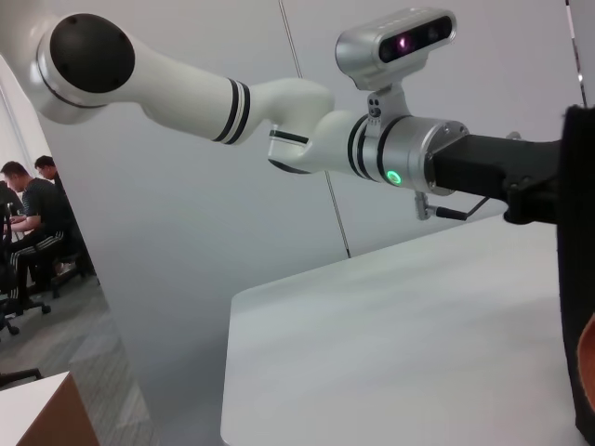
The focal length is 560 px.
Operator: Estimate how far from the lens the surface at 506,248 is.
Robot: Close to 71.8 cm.
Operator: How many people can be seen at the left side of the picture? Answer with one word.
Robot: Two
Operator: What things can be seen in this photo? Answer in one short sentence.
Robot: There is a white robot arm with a camera on it, a white table, a grey partition, and people and office chairs in the background.
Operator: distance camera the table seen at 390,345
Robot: 53.8 cm or so.
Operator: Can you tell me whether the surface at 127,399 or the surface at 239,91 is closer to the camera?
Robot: That would be the surface at 239,91.
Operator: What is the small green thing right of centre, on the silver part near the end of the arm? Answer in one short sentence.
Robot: It is a glowing ring-shaped light.
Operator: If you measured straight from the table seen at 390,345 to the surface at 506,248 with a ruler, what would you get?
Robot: I'd say 26.5 cm.
